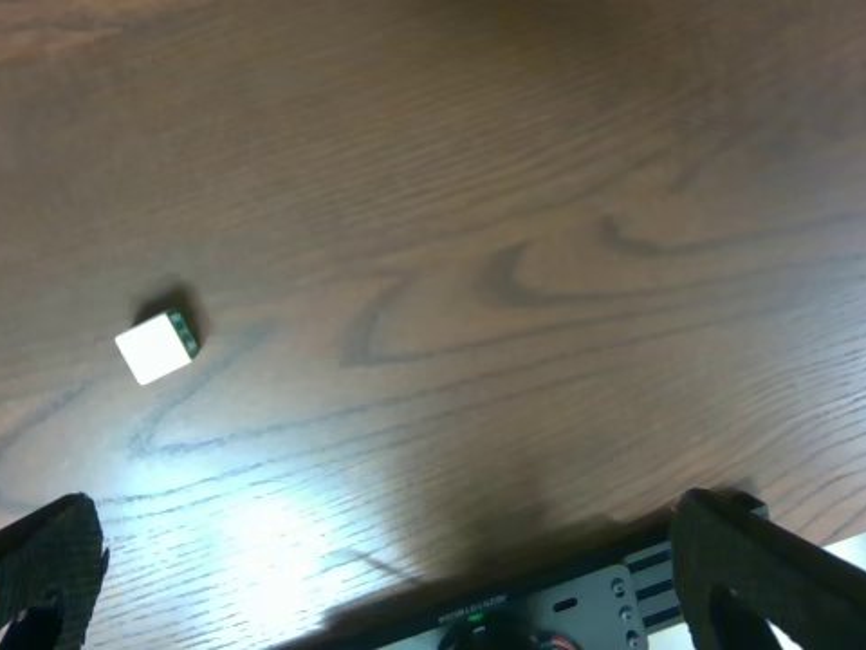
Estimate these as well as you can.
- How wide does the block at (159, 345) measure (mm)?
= 36
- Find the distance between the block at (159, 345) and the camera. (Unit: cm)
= 31
